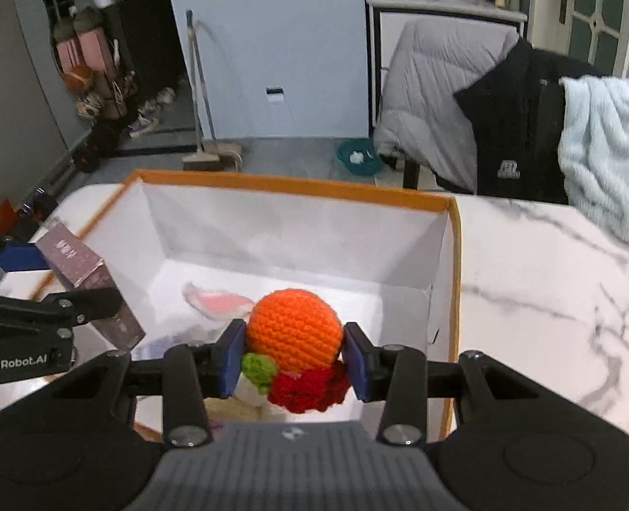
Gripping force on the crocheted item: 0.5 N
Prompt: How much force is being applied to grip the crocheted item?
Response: 0.5 N

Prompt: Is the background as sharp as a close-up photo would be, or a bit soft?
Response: A bit soft

Prompt: Guess how far the spot at (135,108) is from the lens.
Response: Depth: 2445 mm.

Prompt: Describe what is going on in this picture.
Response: A black gripper with blue fingertips holds a round crocheted item in orange, red and green over an open box on a white marbled table. Another gripper at the left holds a small brownish-pink carton. Behind the table are chairs draped with clothing, a broom against a pale wall and some stored items.

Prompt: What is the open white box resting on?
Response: It is resting on a white marbled table.

Prompt: Measure how far the spot at (165,183) and the crochet toy at (295,329) are from each other.
Response: It's about 258 mm.

Prompt: Which is closest to the camera between the orange-rimmed box at (302,186) and the spot at (73,143)?
Response: Closer: the orange-rimmed box at (302,186)

Prompt: Work out which of the spot at (227,63) and the crochet toy at (295,329) is closer to the camera.
Response: Closer: the crochet toy at (295,329)

